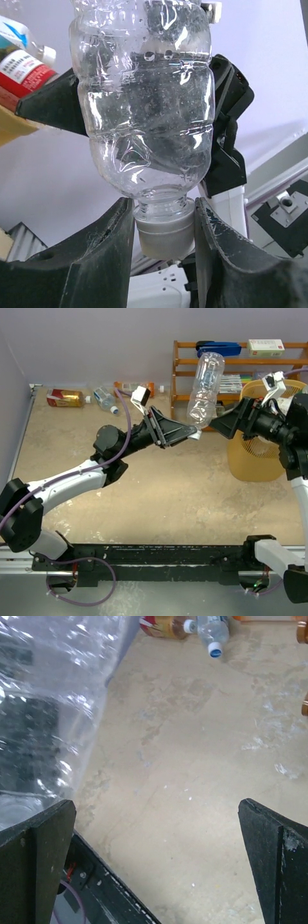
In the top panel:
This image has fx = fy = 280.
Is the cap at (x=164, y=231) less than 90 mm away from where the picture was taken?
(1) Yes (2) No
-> 2
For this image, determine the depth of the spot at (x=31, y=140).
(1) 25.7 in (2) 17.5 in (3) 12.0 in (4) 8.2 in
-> 1
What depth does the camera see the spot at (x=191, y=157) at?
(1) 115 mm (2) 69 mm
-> 1
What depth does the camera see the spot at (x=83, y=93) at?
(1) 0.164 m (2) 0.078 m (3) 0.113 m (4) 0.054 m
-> 3
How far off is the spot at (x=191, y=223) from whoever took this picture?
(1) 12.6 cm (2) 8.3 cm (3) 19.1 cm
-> 1
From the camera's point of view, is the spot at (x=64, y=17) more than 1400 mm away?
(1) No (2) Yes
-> 1
